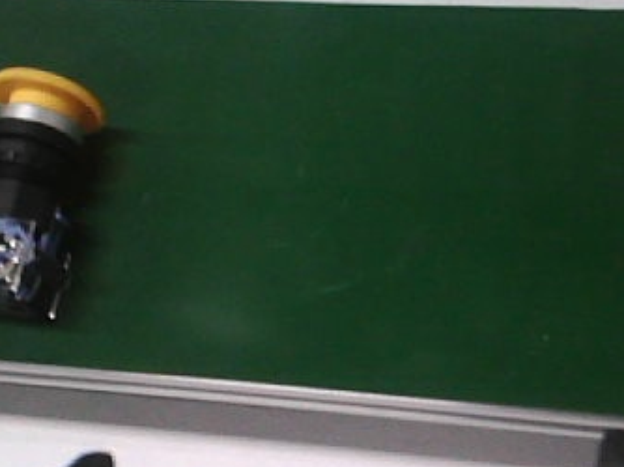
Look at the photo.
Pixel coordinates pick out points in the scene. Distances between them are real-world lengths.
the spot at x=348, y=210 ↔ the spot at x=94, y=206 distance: 0.09 metres.
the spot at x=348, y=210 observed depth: 0.31 metres.
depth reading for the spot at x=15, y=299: 0.30 metres.
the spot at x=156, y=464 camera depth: 0.36 metres.
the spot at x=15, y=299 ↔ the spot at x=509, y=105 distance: 0.18 metres.
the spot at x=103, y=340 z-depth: 0.30 metres.
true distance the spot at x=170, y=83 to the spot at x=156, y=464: 0.15 metres.
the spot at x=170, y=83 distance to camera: 0.35 metres.
